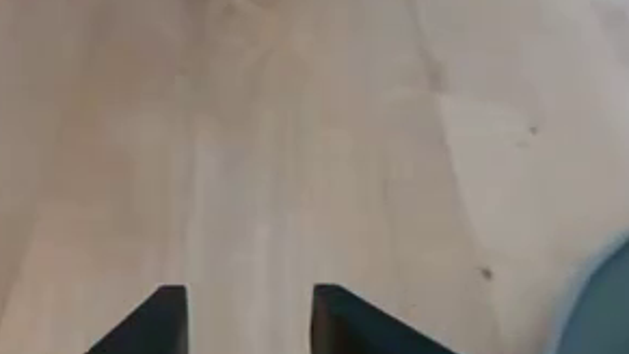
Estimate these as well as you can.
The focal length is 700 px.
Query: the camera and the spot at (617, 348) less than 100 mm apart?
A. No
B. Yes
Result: A. No
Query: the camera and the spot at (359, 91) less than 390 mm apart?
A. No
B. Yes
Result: B. Yes
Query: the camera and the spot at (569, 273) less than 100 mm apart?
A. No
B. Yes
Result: A. No
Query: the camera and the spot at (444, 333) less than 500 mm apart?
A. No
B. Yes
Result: B. Yes
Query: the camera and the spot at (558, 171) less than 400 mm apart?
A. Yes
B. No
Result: A. Yes
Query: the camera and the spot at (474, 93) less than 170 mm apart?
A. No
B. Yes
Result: A. No
